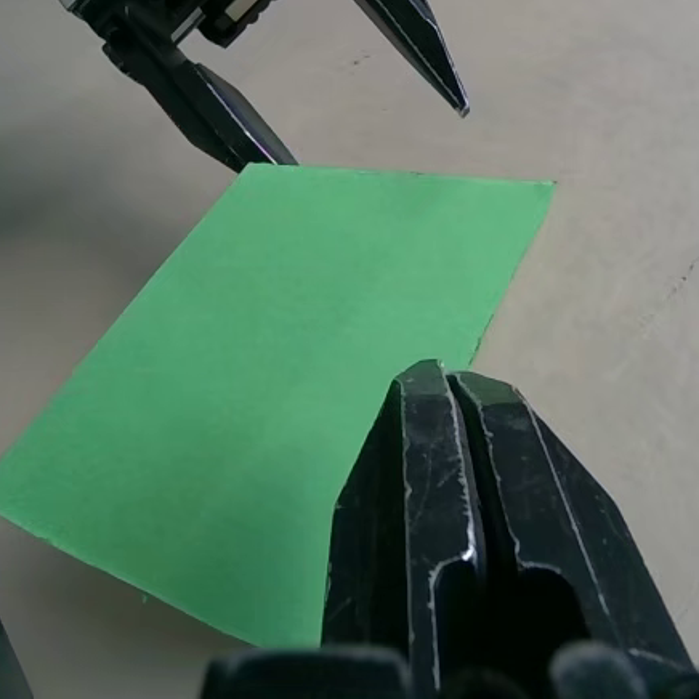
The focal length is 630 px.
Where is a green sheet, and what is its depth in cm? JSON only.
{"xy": [186, 465], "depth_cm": 12.7}
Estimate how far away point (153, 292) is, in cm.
16.2
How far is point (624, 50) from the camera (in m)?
0.22
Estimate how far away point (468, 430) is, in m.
0.07
